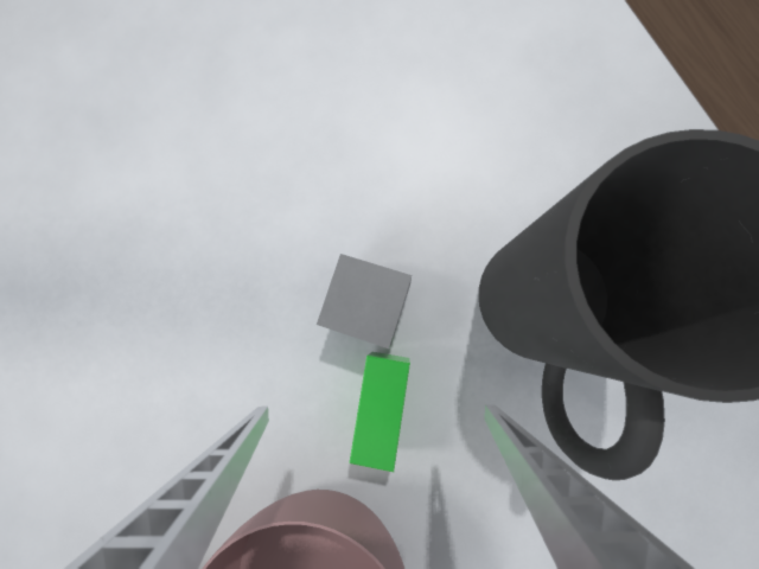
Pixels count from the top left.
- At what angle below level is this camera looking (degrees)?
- 82°
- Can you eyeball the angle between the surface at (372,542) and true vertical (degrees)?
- 2°
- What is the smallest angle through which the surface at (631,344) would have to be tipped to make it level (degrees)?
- 90°
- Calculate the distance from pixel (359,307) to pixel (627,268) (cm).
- 13.8 centimetres
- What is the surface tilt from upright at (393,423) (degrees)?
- 89°
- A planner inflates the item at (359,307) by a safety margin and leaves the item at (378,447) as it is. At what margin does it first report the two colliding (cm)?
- 0.5 centimetres
